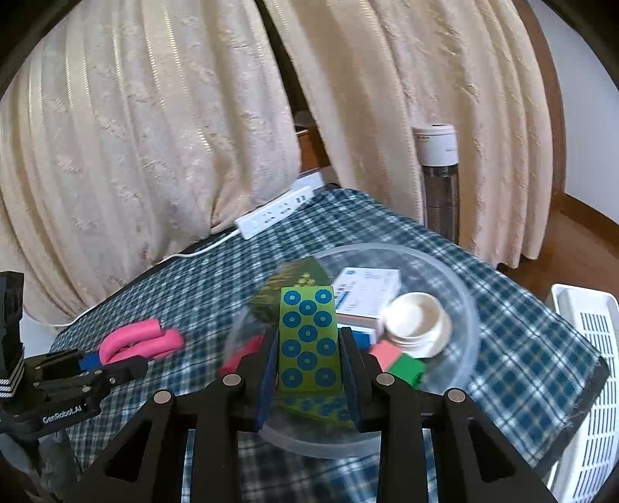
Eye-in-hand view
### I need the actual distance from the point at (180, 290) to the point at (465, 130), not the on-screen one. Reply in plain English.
Straight-line distance, the point at (180, 290) to the point at (465, 130): 88.8 cm.

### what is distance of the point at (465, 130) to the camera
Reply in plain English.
Measured from the camera, the point at (465, 130) is 53.7 cm away.

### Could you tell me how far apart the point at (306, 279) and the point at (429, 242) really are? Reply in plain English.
Measured point to point, the point at (306, 279) and the point at (429, 242) are 17.8 cm apart.

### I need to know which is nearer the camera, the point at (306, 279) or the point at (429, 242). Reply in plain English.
For the point at (306, 279) versus the point at (429, 242), closer to the camera is the point at (306, 279).

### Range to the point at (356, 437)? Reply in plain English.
The point at (356, 437) lies at roughly 14.1 cm from the camera.

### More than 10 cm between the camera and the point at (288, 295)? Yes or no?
yes

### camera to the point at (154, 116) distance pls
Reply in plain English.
The point at (154, 116) is at a depth of 32.4 cm.

